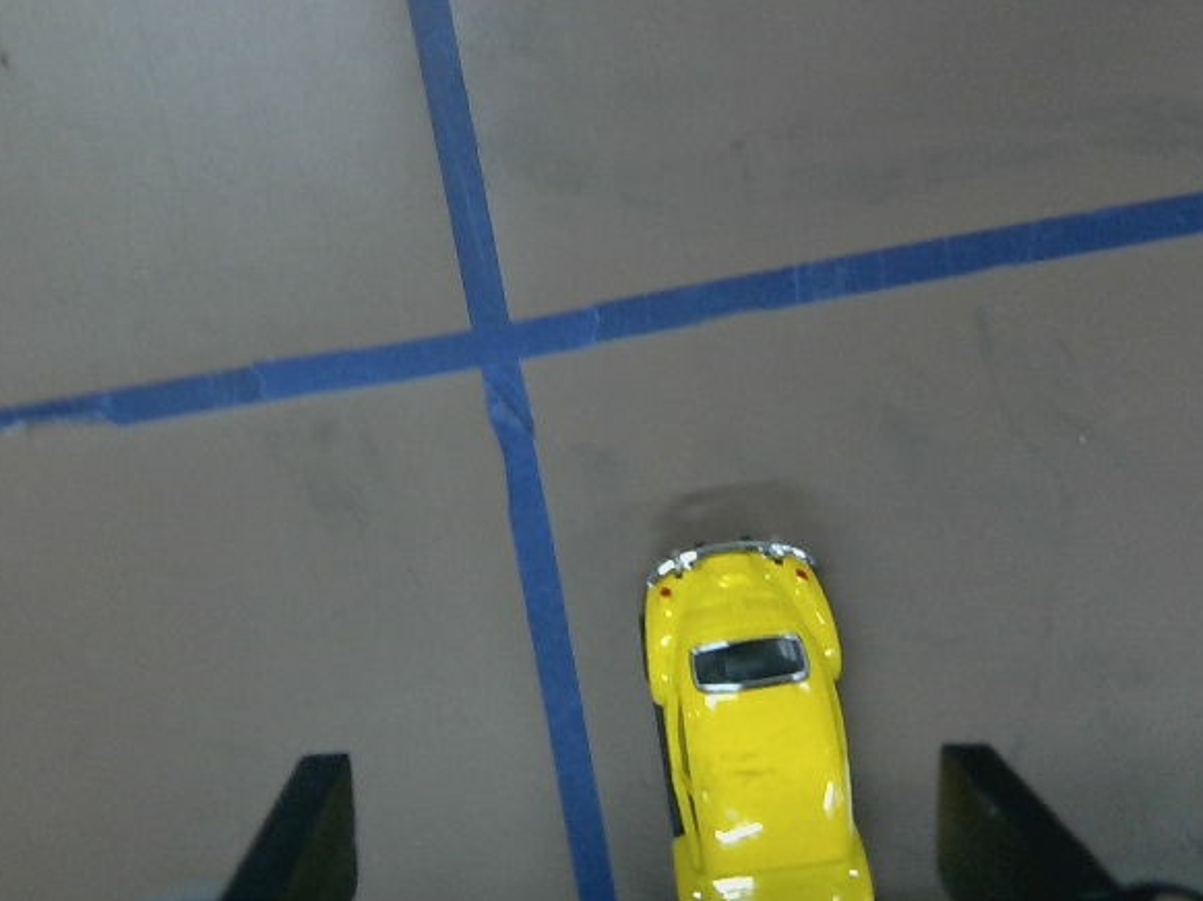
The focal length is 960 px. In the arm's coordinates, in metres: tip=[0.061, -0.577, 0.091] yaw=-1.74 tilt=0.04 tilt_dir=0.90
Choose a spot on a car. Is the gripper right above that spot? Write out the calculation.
Car: pixel (741, 641)
Spot straight below the gripper: (629, 619)
Error right in the picture ≈ 0.025 m
Error up in the picture ≈ 0.002 m
Picture right, in the arm's axes = (cos(yaw), sin(yaw)) = (cos(-1.74), sin(-1.74)) = (-0.168, -0.986)
Picture up, in the arm's axes = (-sin(yaw), cos(yaw)) = (0.986, -0.168)
Move = error right · picture right + error up · picture up = 0.025 · (-0.168, -0.986) + 0.002 · (0.986, -0.168) = (-0.002, -0.025) m
Goal = tip + move = (0.061, -0.577) + (-0.002, -0.025) = (0.059, -0.602) m
Length of the move = √((-0.002)² + (-0.025)²) = 0.025 m
Lined up (within 0.02 m)? 0.025 ≥ 0.02, so no
